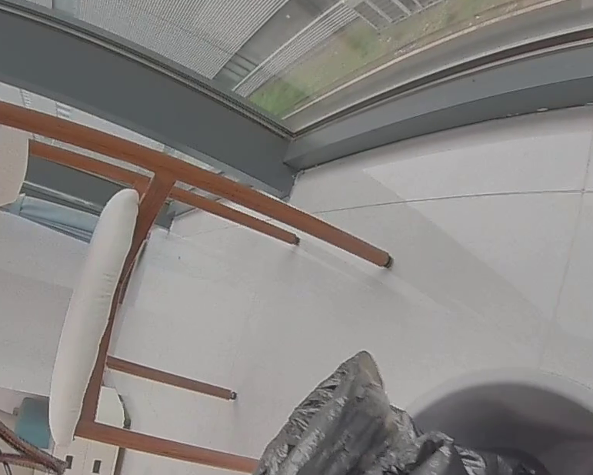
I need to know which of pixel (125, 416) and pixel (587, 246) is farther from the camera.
pixel (125, 416)
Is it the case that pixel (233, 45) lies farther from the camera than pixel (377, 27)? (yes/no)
yes
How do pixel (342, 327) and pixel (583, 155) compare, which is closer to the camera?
pixel (583, 155)
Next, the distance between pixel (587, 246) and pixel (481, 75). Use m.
0.330 m
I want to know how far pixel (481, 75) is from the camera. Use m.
0.607 m
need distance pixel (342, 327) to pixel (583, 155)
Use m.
0.466 m
